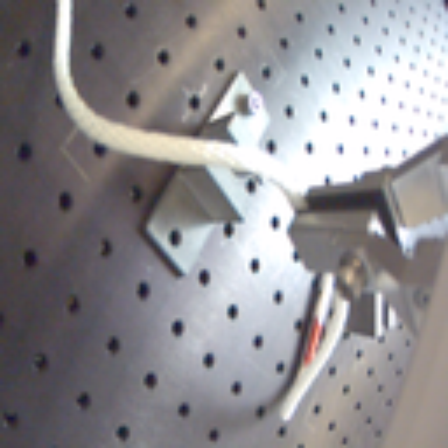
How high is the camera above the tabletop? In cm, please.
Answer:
16 cm
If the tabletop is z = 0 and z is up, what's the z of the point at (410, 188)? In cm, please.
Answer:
11 cm
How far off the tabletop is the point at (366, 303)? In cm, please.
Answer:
2 cm
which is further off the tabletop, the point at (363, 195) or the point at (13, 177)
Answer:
The point at (363, 195)
